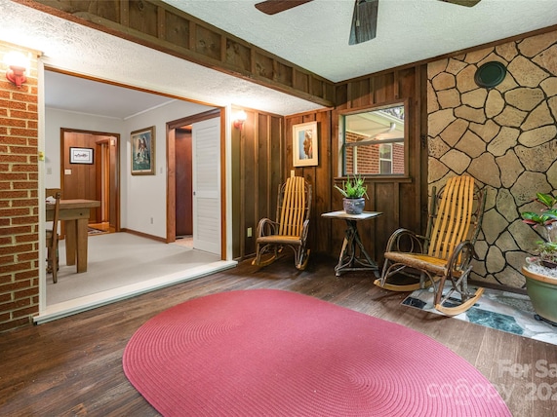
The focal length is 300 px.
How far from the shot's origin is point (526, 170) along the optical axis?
2725 millimetres

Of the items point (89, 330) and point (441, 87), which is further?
point (441, 87)

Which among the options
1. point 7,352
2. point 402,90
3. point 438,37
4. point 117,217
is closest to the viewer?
point 7,352

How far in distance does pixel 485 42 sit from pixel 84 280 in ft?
15.8

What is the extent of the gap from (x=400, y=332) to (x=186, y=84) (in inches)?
119

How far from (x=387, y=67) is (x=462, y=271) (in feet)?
7.97

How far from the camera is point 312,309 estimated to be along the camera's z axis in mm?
2491

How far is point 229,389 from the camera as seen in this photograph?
1525 millimetres

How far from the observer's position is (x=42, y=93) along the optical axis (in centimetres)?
239

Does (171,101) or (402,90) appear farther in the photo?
(171,101)

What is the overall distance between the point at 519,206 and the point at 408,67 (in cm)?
190

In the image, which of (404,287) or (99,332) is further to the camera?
(404,287)

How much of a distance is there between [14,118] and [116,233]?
458 cm

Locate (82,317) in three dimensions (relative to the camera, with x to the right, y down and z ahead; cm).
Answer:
(-158, 88, 244)

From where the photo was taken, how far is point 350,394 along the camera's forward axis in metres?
1.48

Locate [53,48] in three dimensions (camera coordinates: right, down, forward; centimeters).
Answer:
(-169, -121, 229)

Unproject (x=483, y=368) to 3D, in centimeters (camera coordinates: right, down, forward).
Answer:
(117, 92, 167)

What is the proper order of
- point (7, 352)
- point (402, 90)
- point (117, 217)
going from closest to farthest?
point (7, 352) < point (402, 90) < point (117, 217)

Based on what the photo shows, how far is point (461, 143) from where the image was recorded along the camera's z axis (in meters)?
3.07

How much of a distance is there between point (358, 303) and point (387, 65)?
2.70 meters

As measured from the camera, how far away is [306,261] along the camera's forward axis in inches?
147

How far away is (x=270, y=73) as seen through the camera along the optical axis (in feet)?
10.3

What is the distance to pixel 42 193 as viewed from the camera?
2.42 m
